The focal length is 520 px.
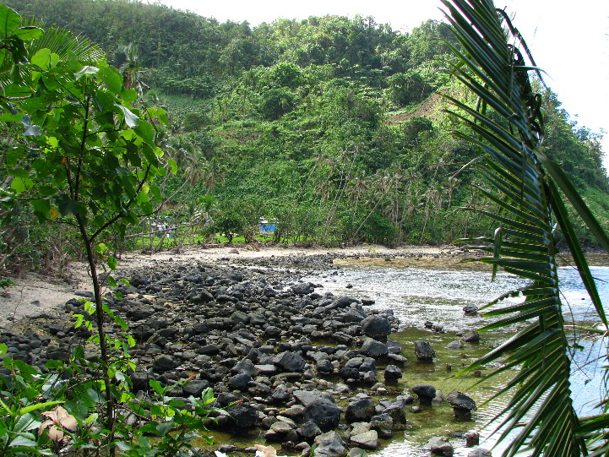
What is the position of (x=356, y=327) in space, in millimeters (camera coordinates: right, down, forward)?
(921, 1768, 9214)

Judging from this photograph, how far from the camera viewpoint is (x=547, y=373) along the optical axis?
1412 millimetres

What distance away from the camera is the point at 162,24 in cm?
6824

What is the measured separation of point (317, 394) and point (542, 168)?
4.66 metres

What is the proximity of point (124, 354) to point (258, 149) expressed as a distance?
42.2 metres

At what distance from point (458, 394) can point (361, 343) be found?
9.39 ft

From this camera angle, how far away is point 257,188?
39.1 metres

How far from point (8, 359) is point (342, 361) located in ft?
19.8

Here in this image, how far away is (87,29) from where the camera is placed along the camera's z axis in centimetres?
6611

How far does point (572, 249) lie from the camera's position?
1306 mm

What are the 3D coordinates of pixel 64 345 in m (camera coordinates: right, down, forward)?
(-3.19, 1.55, 6.77)

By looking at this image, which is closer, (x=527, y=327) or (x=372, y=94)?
(x=527, y=327)

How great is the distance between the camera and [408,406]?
569 cm

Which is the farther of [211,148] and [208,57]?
[208,57]

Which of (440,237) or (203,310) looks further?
(440,237)

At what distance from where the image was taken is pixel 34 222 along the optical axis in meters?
8.50

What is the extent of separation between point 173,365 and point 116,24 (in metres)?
70.4

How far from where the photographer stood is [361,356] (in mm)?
7456

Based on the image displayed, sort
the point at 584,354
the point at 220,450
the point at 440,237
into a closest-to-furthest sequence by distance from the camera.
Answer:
1. the point at 220,450
2. the point at 584,354
3. the point at 440,237

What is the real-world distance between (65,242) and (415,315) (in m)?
8.40

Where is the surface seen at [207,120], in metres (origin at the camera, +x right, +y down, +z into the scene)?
(-9.03, -10.04, 48.01)

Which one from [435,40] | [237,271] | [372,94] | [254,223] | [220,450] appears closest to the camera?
[435,40]

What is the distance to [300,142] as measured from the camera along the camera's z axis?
145 ft
